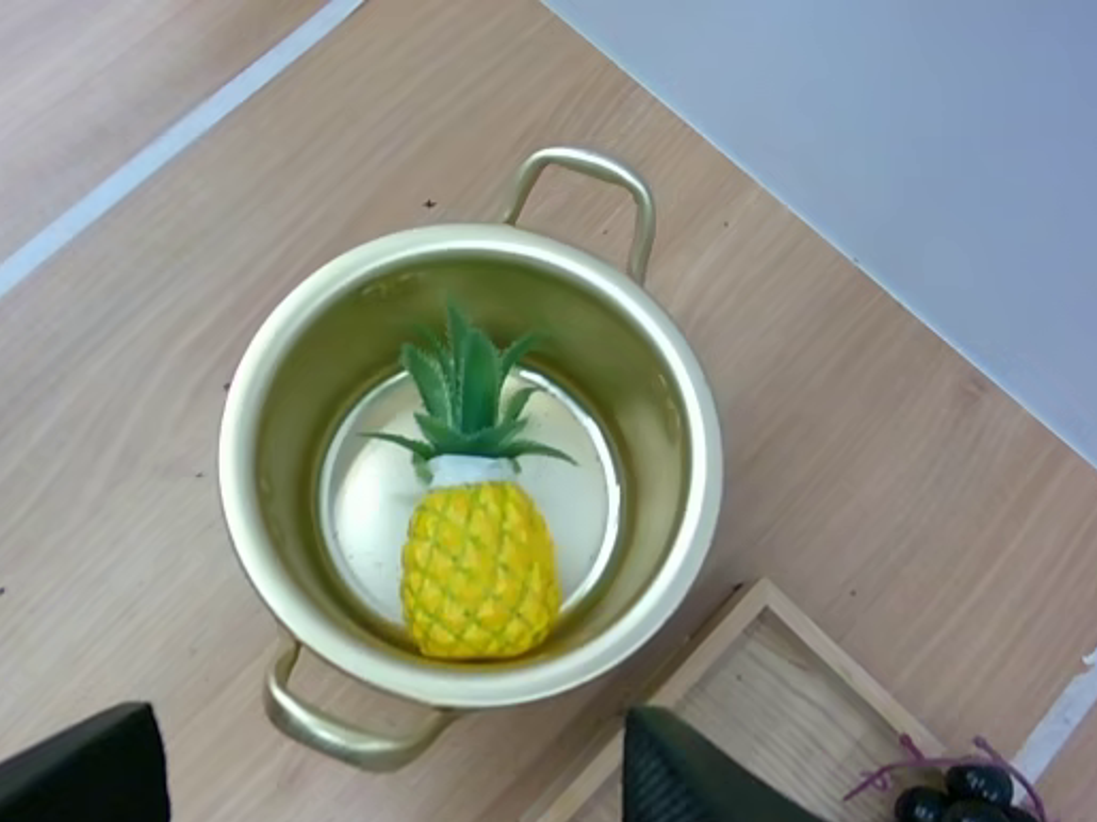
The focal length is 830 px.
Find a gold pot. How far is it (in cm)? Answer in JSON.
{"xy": [318, 499], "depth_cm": 32.6}
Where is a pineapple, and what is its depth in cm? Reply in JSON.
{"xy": [478, 559], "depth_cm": 27.7}
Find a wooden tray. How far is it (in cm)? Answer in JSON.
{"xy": [767, 686], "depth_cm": 31.9}
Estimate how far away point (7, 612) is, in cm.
32.3
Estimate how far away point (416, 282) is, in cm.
29.6
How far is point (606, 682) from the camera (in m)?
0.325
